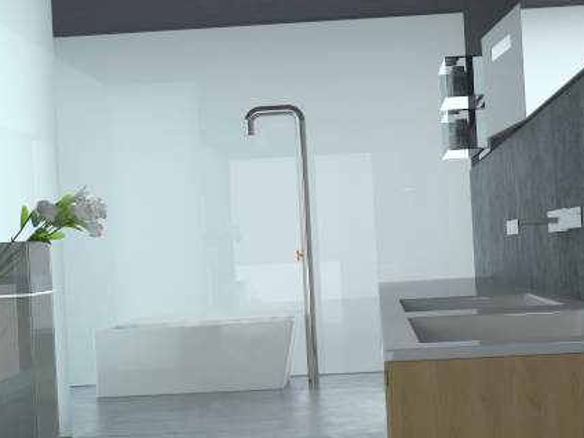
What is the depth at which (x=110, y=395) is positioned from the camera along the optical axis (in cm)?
1193

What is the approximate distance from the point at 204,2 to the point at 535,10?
7187mm

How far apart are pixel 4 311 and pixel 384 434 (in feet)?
9.16

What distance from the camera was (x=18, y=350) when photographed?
8509mm

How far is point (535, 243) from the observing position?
5565mm

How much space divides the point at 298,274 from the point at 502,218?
20.4ft

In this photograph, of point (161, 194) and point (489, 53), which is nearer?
point (489, 53)

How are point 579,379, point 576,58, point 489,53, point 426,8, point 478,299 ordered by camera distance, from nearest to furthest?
point 579,379 → point 576,58 → point 478,299 → point 489,53 → point 426,8

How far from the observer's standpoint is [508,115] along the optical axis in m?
5.88

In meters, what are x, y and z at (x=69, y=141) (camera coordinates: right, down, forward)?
(-2.40, -0.84, 13.23)

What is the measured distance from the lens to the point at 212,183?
13.1 metres

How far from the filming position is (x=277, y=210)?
514 inches

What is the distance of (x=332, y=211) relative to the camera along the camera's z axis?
13.0 m

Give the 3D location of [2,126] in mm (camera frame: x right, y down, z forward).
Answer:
(-2208, -707, 9365)

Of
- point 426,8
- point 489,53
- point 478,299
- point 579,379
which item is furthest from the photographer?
point 426,8

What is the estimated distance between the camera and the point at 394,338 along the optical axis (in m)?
3.06

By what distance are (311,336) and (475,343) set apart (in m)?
9.52

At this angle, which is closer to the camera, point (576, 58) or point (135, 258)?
point (576, 58)

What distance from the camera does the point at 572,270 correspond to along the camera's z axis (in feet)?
14.9

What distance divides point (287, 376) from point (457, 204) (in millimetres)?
2606

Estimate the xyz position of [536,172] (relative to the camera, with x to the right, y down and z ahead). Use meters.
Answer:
(1.08, -0.20, 5.40)

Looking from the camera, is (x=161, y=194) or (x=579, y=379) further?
(x=161, y=194)

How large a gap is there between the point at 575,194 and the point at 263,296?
8.79 meters
